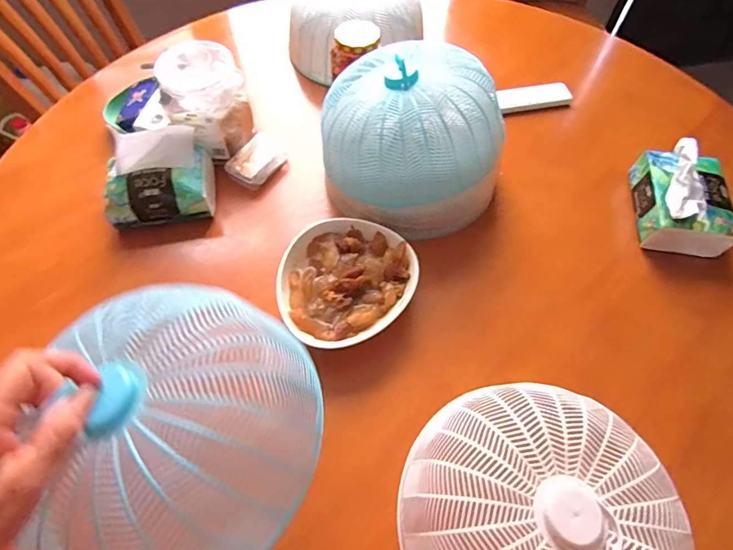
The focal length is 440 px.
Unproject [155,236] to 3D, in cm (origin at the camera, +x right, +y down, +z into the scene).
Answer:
(-28.7, -5.2, 59.7)

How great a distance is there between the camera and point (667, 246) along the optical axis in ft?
1.91

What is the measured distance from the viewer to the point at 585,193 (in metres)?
0.65

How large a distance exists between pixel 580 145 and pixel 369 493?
1.954 ft

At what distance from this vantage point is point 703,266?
599mm

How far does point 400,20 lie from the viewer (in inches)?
28.14

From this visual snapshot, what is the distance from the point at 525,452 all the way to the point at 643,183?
439 millimetres

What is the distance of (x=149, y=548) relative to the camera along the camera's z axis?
0.27m

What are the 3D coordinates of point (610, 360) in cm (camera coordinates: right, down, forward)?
(28.1, 9.8, 51.8)

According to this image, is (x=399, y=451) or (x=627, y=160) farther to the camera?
(x=627, y=160)

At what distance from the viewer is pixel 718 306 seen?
563 mm

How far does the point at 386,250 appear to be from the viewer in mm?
548

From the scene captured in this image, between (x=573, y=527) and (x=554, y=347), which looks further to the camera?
(x=554, y=347)

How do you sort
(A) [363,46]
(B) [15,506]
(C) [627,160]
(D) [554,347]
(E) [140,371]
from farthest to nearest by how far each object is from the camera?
(C) [627,160] > (A) [363,46] > (D) [554,347] > (E) [140,371] > (B) [15,506]

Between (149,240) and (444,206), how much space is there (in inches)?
15.57

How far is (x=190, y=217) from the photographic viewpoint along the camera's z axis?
606 mm

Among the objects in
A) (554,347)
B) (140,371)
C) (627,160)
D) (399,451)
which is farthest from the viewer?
(627,160)

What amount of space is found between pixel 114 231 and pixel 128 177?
0.259 feet

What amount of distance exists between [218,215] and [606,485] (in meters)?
0.54

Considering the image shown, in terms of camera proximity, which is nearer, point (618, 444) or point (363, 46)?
point (618, 444)

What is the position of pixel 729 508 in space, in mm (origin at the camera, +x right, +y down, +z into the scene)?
(347, 223, 435)

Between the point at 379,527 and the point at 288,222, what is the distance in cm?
39.7

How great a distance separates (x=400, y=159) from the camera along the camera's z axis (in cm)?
52.0
